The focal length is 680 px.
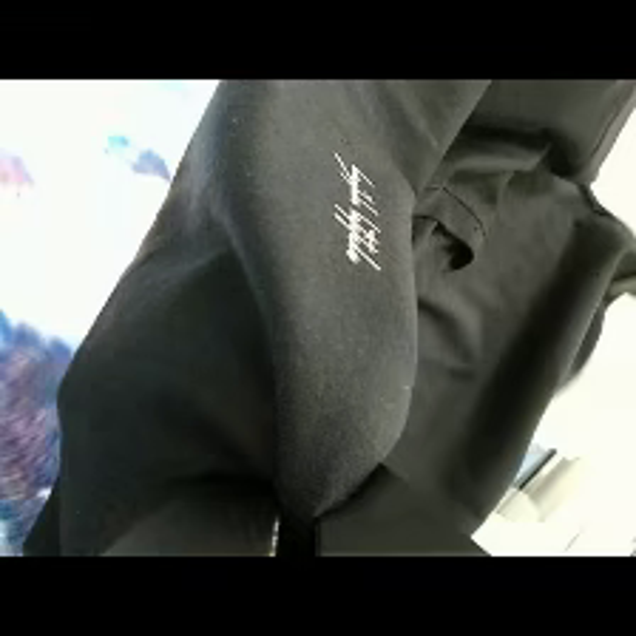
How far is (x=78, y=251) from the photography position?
0.238 metres

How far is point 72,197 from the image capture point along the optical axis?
0.776 feet

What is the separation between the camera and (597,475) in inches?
24.60

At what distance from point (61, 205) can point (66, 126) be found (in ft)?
0.090

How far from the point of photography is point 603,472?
633 mm

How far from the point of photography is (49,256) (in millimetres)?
232

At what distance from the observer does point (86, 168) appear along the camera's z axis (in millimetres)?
240

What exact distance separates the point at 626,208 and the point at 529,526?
10.76 inches

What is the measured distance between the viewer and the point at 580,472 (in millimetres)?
603

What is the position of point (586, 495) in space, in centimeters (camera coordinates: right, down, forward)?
(26.1, 15.0, 61.3)

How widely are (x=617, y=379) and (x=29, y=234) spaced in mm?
565

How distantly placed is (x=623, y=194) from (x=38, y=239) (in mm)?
489

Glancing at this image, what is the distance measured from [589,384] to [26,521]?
0.504 meters

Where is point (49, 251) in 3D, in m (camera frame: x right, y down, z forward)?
(-0.084, -0.026, 0.232)

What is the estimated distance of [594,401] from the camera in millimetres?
610

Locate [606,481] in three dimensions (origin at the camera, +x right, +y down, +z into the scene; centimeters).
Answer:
(28.9, 14.2, 63.7)

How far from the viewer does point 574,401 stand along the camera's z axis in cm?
58.5
